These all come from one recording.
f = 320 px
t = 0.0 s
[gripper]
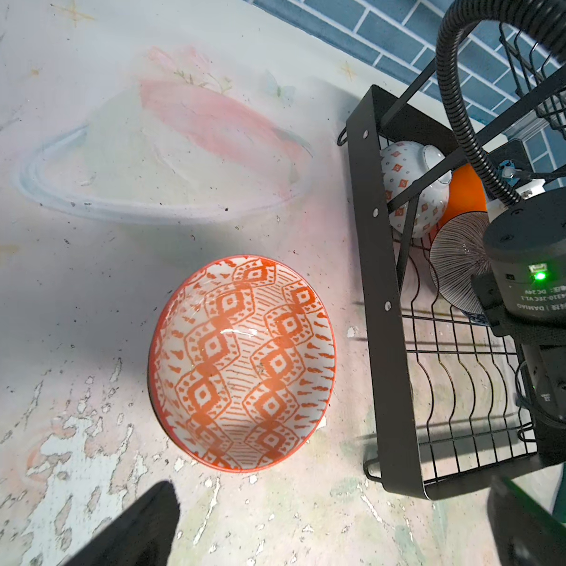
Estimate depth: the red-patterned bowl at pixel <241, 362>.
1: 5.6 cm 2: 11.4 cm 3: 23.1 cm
3: 23.1 cm
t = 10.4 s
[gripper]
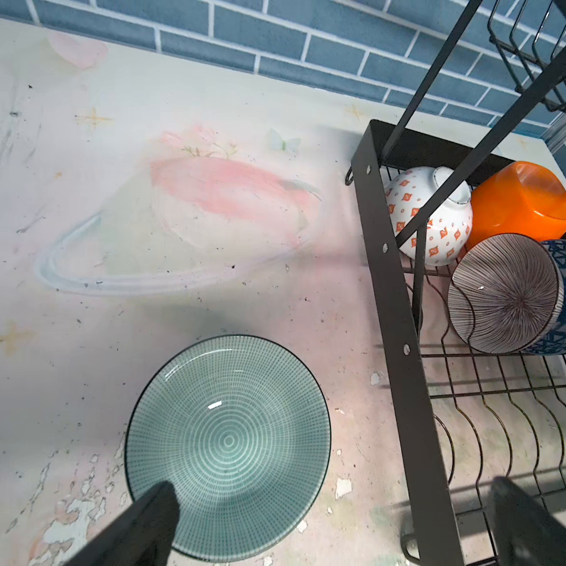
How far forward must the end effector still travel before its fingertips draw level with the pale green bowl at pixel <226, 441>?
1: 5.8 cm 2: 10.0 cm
2: 10.0 cm
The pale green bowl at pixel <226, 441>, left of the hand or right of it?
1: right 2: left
2: left
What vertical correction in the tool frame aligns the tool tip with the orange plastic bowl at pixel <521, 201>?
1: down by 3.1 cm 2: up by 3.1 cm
2: up by 3.1 cm
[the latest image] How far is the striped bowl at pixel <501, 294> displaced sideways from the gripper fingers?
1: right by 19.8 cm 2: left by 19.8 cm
1: right by 19.8 cm
